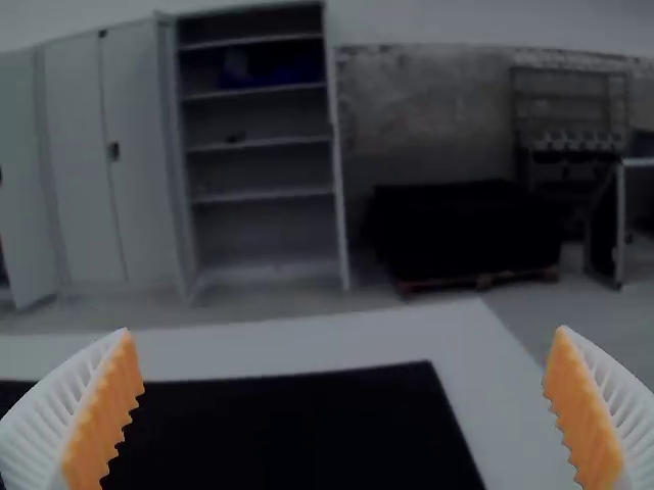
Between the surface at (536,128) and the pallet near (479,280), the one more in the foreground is the pallet near (479,280).
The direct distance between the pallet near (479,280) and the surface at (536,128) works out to 1.3 metres.
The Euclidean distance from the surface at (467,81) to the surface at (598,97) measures 1.1 metres.
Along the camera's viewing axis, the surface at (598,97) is 3.7 metres out.
